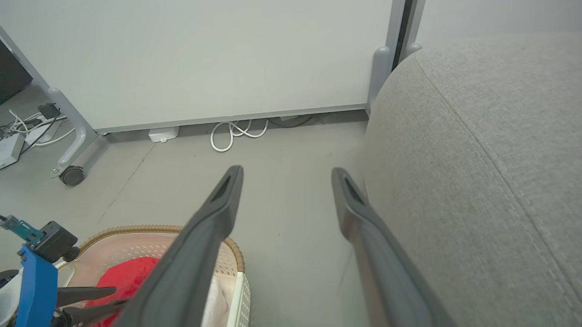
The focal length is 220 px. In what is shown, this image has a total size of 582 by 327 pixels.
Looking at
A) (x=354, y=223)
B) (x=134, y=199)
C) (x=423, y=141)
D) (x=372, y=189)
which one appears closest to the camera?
(x=354, y=223)

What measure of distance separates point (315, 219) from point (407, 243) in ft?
0.976

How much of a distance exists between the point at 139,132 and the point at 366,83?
82.7 centimetres

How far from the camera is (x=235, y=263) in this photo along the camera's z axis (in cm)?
31.0

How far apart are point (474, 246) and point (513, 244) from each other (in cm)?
2.2

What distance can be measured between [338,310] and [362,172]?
1.075 ft

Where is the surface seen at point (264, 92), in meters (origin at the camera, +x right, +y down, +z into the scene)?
(-0.071, -0.200, 0.642)

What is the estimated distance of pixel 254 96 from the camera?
651mm

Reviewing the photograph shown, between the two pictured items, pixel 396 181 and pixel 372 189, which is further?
pixel 372 189

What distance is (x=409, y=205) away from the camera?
0.221 meters

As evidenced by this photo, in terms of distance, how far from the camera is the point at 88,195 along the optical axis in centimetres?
63.6

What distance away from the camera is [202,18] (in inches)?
19.89

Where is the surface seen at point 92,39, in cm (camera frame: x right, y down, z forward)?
(-49.6, -30.9, 53.3)

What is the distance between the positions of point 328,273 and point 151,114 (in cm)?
69.0

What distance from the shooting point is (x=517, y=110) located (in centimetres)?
16.5

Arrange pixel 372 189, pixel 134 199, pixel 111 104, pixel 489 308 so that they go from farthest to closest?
pixel 111 104 > pixel 134 199 > pixel 372 189 > pixel 489 308

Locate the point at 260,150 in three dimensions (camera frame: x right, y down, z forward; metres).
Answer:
(-0.090, -0.036, 0.692)

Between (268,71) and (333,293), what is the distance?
1.778ft

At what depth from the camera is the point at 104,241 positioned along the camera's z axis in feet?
1.178

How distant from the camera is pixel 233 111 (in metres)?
0.689

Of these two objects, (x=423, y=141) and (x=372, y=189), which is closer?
(x=423, y=141)

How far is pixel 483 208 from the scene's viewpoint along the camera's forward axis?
14.4cm

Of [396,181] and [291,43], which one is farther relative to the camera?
[291,43]
